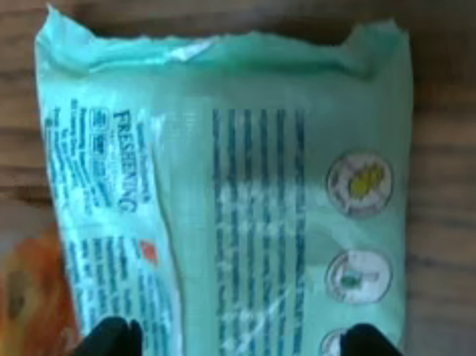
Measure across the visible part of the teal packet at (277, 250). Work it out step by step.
Actual size: about 6.8 cm
Opposite edges: (65, 243), (403, 255)
Size in pixels = sqrt((403 - 65)^2 + (255 - 243)^2) = 338 px
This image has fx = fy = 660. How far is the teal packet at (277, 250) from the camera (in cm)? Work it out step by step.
Distance from the camera = focal length * actual size / size in pixels = 660 * 6.8 / 338 = 13.3 cm
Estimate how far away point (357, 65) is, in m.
0.122
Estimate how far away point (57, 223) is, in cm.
13.7
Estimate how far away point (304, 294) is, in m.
0.126
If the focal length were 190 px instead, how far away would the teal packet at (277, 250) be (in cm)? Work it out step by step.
Distance from the camera = focal length * actual size / size in pixels = 190 * 6.8 / 338 = 3.8 cm
